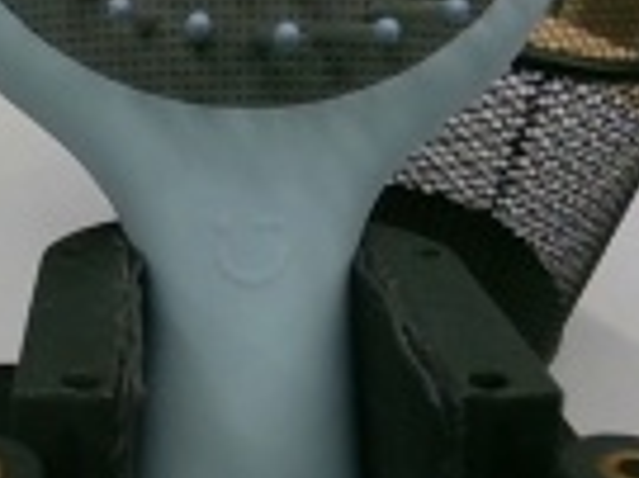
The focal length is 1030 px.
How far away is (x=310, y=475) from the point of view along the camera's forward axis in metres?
0.080

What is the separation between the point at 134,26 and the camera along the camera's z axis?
0.079 meters

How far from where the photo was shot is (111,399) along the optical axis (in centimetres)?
6.3

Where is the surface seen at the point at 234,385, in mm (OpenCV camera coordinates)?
(-7, 11, 80)

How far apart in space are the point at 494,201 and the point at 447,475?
168mm

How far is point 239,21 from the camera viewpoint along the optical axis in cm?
8.0

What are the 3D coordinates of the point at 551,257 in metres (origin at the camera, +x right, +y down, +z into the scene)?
(0.052, 0.004, 0.249)

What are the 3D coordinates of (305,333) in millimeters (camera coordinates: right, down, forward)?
(-1, 8, 83)

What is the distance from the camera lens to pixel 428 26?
0.271 feet

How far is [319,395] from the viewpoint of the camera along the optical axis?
82 mm

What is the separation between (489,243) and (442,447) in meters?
0.174

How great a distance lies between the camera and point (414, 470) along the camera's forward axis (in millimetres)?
73

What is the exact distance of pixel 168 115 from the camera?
0.081 meters

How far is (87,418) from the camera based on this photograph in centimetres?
6.3
